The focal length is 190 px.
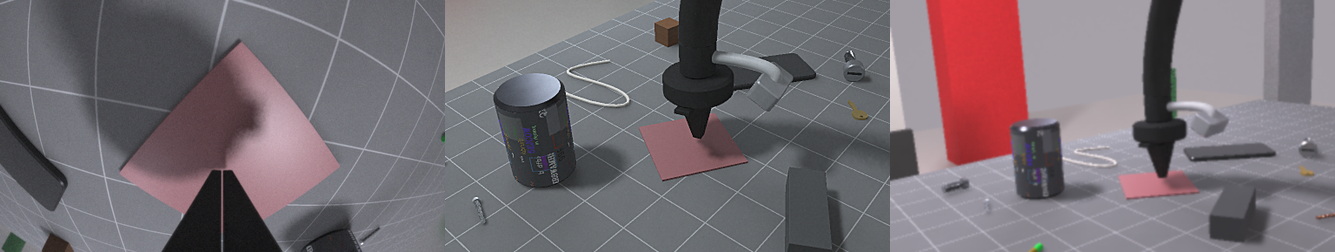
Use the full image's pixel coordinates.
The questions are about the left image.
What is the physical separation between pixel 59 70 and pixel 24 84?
0.136 feet

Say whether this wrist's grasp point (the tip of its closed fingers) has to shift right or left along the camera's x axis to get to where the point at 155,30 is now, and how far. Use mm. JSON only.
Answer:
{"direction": "left", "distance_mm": 31}

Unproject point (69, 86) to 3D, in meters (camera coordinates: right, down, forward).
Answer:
(-0.088, -0.023, 0.086)

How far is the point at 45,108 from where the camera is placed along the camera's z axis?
0.090m

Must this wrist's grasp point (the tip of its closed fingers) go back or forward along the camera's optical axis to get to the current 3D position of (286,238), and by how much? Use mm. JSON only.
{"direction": "forward", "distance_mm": 60}

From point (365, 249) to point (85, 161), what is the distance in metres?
0.424

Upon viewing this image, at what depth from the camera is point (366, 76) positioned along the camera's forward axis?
0.091 metres

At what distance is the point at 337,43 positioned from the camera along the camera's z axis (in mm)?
83

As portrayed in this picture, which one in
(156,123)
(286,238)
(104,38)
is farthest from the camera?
(286,238)

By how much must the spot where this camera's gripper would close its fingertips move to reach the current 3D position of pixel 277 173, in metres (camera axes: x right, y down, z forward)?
(0.035, 0.002, 0.012)

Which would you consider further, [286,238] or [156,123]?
[286,238]

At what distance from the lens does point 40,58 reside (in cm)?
7.5

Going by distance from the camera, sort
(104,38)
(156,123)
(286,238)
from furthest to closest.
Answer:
1. (286,238)
2. (156,123)
3. (104,38)

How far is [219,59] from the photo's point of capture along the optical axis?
0.282 ft

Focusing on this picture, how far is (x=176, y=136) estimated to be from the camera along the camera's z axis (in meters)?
0.101

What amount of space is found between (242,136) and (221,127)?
0.013 m

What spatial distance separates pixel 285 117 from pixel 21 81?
17.4 cm

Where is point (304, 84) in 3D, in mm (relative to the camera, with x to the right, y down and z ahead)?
(42, -22, 93)

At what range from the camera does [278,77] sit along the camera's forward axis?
0.091 metres

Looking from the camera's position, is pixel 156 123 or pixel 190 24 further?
pixel 156 123

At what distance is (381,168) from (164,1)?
0.657 feet

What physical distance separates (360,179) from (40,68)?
0.250 meters

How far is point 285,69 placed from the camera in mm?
89

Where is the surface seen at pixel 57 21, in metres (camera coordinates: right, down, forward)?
(-0.090, -0.057, 0.068)

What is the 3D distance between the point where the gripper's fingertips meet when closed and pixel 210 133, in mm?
25

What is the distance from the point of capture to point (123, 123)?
99 millimetres
